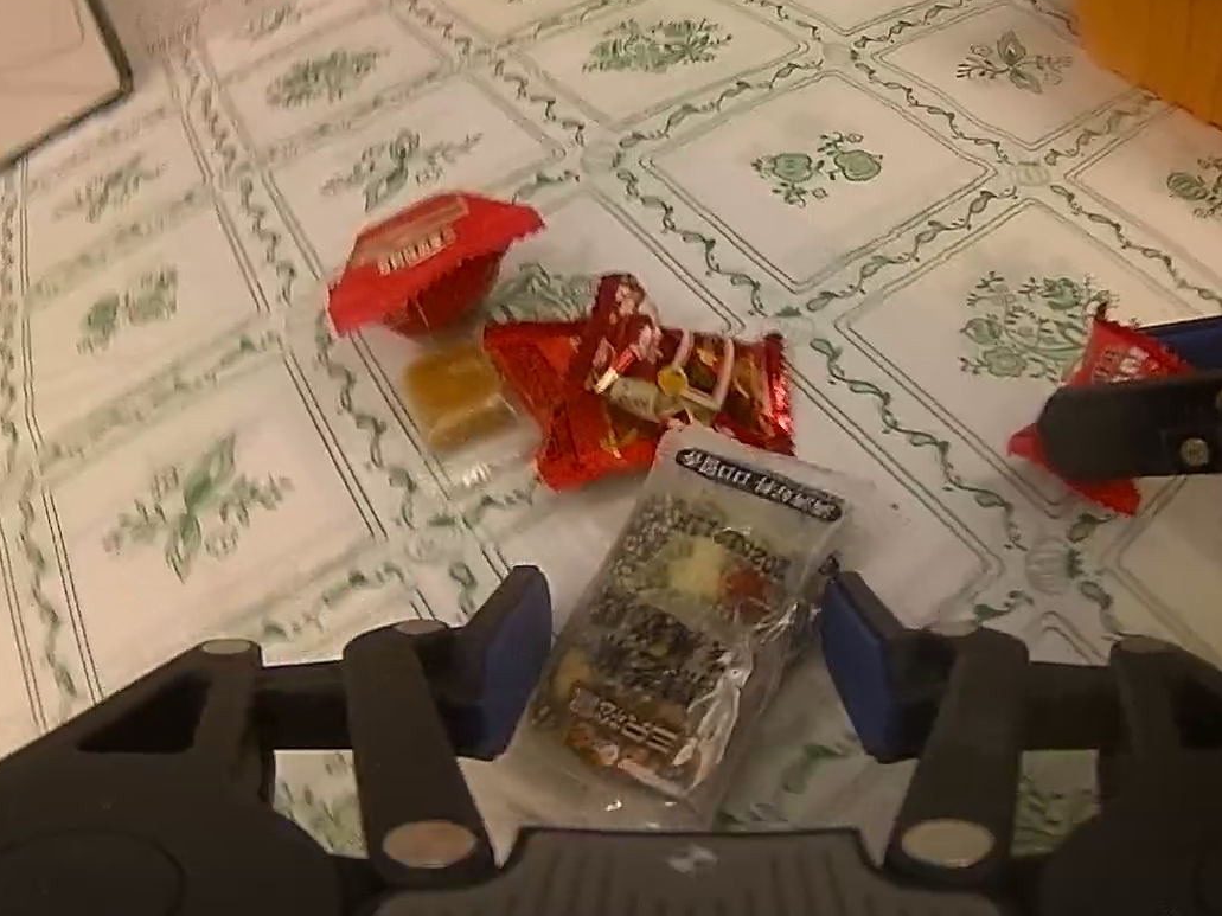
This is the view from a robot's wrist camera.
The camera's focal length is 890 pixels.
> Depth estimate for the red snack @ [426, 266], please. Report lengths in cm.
19.3cm
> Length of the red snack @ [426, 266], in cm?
5.3cm
